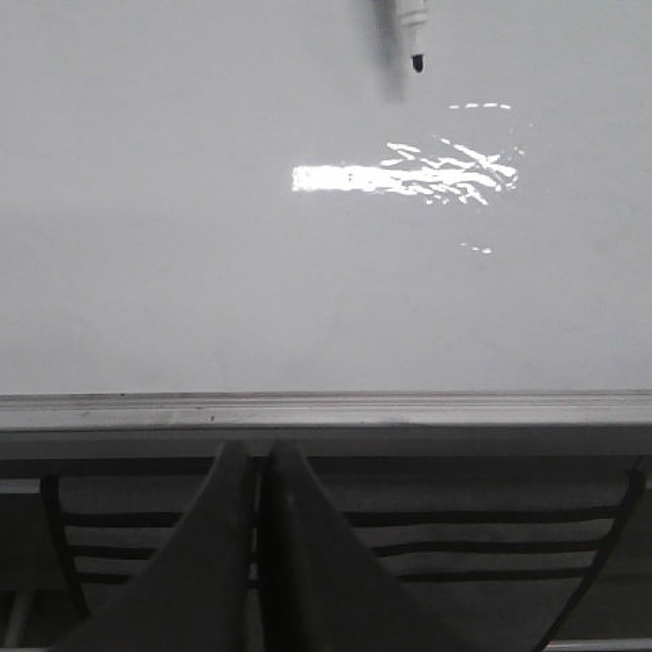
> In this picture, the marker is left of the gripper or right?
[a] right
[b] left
a
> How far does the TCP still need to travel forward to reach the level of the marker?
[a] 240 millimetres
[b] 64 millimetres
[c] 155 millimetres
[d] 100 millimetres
a
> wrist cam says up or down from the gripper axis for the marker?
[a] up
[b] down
a
